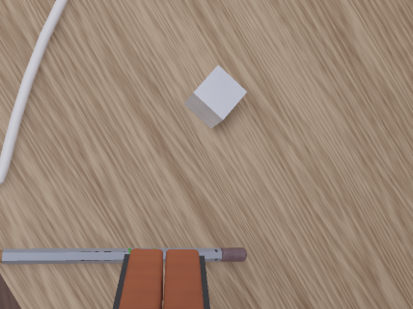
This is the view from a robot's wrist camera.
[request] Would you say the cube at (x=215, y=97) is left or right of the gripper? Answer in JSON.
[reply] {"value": "right"}
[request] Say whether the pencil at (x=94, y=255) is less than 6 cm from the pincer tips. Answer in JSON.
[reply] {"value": false}
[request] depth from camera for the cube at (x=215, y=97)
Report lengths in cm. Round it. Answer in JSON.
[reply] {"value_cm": 25}
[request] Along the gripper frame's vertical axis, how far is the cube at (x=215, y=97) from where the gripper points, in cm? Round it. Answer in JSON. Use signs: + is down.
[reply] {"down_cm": -3}
